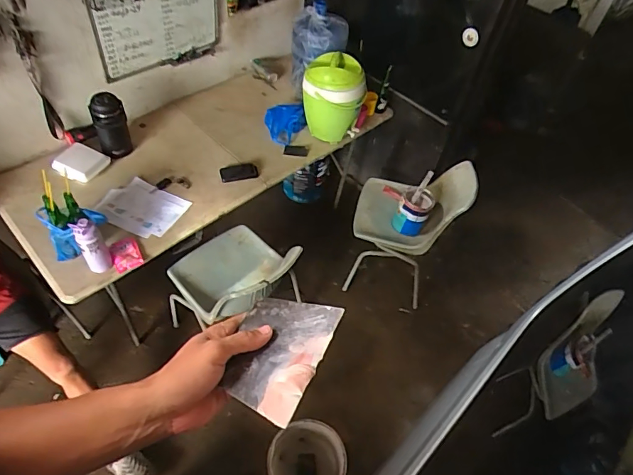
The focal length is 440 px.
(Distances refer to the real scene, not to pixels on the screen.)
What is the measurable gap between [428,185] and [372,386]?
1.072m

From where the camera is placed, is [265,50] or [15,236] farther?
[265,50]

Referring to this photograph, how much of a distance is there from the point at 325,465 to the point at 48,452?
5.241ft

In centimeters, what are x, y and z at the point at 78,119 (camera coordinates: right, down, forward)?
(-98.7, -48.8, 184.3)

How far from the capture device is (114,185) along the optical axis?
1842mm

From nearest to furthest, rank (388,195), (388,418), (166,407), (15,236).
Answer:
(166,407) < (15,236) < (388,418) < (388,195)

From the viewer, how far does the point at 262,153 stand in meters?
2.044

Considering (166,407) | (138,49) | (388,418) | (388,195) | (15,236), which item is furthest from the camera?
(388,195)

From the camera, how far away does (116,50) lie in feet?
5.916

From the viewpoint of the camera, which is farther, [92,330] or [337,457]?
[92,330]

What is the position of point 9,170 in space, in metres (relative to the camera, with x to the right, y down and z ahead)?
(-1.220, -0.267, 1.766)

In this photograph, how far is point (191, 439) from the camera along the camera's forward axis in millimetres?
2025

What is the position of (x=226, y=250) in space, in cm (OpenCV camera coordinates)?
(-42.6, 6.2, 210.0)

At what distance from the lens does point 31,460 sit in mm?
390

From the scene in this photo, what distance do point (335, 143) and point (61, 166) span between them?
116.7 cm

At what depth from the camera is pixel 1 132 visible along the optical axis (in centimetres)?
166.4

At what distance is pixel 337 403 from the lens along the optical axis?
223.2 cm

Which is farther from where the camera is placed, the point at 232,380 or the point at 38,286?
the point at 38,286

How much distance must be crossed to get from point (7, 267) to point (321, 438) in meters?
1.438

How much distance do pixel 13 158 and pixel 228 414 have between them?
1.394m

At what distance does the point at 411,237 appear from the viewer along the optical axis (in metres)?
2.271

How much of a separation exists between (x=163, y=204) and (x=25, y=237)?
0.497 m

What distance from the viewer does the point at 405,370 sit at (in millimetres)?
2278
